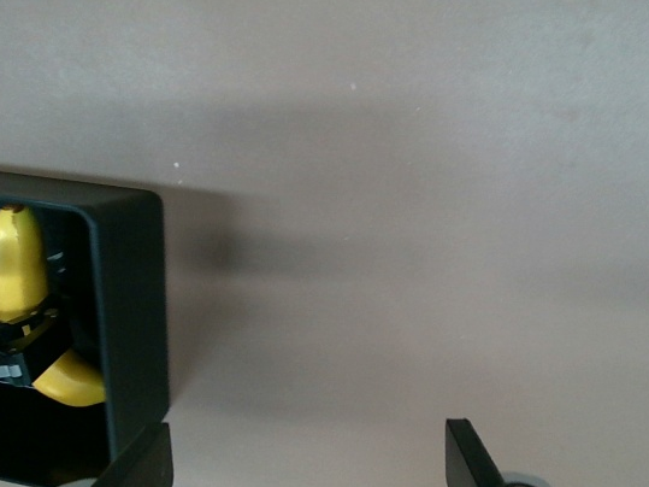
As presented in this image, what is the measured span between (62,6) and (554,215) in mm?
400

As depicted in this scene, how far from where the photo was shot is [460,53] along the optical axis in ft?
1.037

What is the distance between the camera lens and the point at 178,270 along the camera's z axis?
1.337 ft

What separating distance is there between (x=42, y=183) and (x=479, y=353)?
0.370 m

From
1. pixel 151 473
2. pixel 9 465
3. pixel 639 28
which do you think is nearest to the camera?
pixel 151 473

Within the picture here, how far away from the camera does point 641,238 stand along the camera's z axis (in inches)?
12.76

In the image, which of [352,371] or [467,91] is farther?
[352,371]

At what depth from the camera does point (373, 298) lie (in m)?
0.378

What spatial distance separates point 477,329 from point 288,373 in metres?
0.169

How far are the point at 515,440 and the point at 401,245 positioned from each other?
0.200 metres

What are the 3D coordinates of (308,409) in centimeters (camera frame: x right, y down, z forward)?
(-1.4, 15.2, 42.1)

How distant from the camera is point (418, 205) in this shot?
1.149 feet

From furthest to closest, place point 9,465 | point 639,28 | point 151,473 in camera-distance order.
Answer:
point 9,465 → point 639,28 → point 151,473

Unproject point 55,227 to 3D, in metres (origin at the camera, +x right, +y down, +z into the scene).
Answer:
(-0.231, -0.014, 0.407)

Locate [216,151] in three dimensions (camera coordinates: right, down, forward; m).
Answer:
(-0.085, -0.072, 0.371)

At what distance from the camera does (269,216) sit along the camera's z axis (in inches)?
14.83

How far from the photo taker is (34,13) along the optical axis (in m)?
0.370

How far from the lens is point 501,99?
0.319 meters

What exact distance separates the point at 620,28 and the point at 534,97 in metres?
0.063

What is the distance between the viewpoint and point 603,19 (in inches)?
11.56

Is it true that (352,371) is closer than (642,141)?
No

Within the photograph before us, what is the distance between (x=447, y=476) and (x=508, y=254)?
0.771ft

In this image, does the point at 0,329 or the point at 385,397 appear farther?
the point at 385,397
